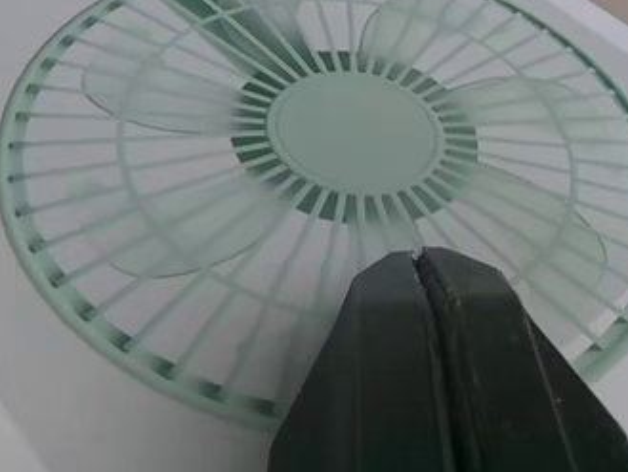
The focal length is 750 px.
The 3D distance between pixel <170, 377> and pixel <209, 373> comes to 0.5 centimetres.
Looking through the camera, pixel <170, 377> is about 9.8 centimetres away.
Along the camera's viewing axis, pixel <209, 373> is 9.8 centimetres out.
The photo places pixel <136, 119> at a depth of 12.6 centimetres.
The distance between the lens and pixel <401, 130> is 13.1 centimetres.
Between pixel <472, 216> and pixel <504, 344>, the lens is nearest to pixel <504, 344>.
